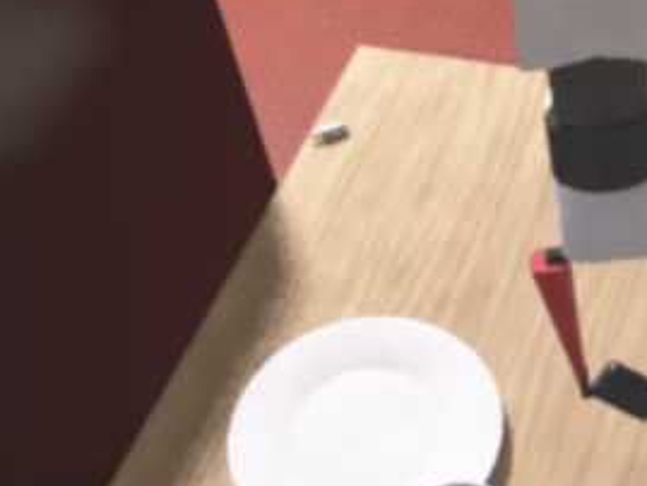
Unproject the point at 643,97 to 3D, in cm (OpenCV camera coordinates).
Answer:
(18.9, -8.6, 76.4)

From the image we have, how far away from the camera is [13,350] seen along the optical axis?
50.26 inches

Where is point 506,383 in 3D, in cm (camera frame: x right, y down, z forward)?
(15.9, 12.3, 112.2)

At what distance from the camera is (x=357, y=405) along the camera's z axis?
113.4 cm

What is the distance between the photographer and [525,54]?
74.2cm

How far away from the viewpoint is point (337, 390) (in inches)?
45.22

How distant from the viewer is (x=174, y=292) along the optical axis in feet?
5.056

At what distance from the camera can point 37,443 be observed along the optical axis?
134.1 centimetres

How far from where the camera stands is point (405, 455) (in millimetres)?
1090

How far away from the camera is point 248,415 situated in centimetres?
113.9

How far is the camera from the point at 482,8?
8.128 feet
